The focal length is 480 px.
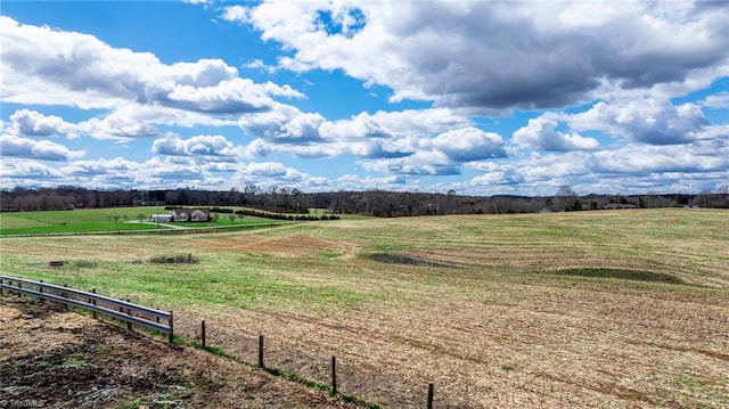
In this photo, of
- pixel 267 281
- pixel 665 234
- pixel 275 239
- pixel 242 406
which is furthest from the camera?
pixel 275 239

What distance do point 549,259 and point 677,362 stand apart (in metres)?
28.3

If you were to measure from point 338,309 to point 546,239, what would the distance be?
124 ft

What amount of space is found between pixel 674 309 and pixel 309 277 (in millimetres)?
22859

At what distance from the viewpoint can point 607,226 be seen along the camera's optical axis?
2475 inches

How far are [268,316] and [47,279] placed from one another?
17.8 metres

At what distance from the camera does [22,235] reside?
240 feet

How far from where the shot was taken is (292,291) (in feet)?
94.0

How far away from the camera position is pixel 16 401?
38.9ft

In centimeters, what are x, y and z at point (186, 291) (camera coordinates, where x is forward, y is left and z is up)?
(2736, 1020, -495)

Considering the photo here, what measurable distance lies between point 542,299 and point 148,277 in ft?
82.9

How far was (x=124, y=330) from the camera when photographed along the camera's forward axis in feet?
59.0

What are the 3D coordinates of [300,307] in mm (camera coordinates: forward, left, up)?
(23969, 3225, -5138)

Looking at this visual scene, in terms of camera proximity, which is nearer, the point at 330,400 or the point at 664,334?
the point at 330,400

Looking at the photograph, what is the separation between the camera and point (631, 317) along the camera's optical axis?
23.2 m

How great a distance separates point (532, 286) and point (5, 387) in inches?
1124

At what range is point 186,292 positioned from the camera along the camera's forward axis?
88.5ft

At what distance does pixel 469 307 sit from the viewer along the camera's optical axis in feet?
82.3

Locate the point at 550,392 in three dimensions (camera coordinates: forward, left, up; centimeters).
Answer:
(1338, -521, -526)

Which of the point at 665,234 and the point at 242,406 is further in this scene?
the point at 665,234

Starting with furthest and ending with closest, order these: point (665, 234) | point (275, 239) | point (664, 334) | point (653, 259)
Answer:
point (275, 239)
point (665, 234)
point (653, 259)
point (664, 334)

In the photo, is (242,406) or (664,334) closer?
(242,406)

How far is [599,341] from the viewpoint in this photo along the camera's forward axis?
19.0m
